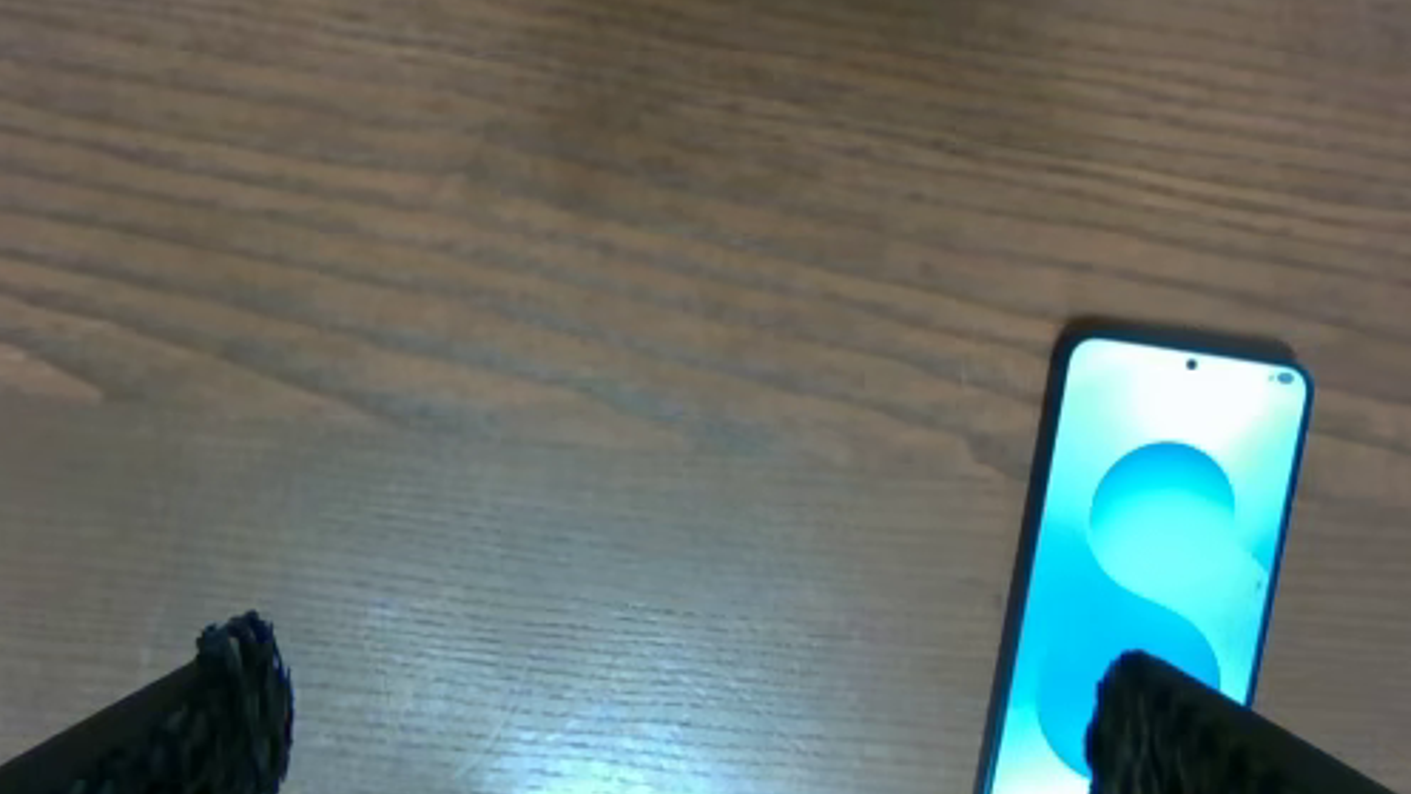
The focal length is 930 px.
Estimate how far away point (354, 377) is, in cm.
25.1
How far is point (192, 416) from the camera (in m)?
0.25
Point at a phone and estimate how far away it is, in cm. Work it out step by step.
Location: (1173, 433)
Endpoints: (1015, 579), (1267, 624)
Size in pixels = sqrt((1267 - 1015)**2 + (624 - 579)**2) = 256 px
True size ~ 7.6 cm
Distance from the camera = focal length * true size / size in pixels = 930 * 7.6 / 256 = 27.6 cm
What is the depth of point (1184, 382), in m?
0.26
